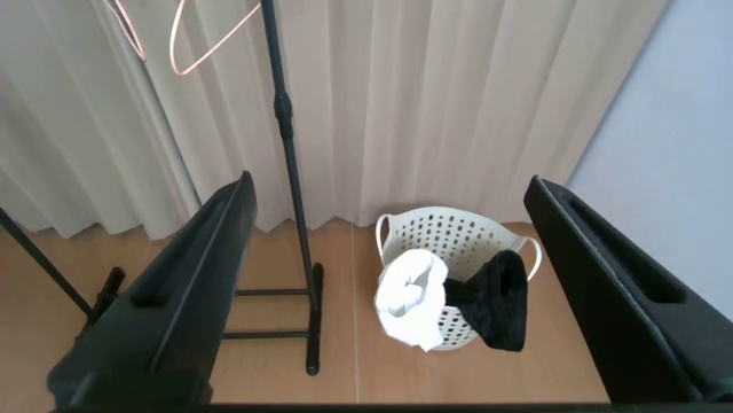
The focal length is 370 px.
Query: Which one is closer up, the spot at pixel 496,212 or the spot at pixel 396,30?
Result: That's the spot at pixel 396,30.
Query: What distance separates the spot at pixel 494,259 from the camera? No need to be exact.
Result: Looks like 997 millimeters.
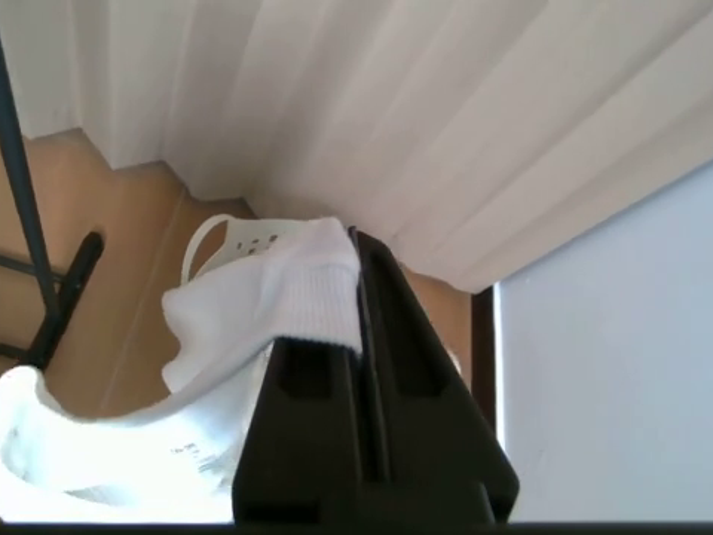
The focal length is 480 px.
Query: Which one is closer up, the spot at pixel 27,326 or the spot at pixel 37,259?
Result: That's the spot at pixel 37,259.
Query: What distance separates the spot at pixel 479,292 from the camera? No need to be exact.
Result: Looks like 1356 millimeters.
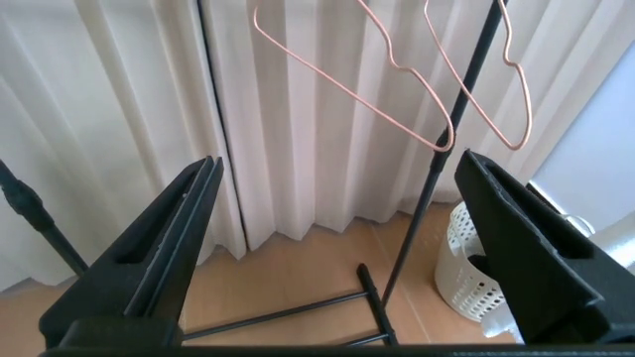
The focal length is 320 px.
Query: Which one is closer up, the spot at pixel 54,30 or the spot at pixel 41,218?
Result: That's the spot at pixel 41,218.
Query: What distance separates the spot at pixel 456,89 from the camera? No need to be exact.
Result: Looks like 1065 millimeters.
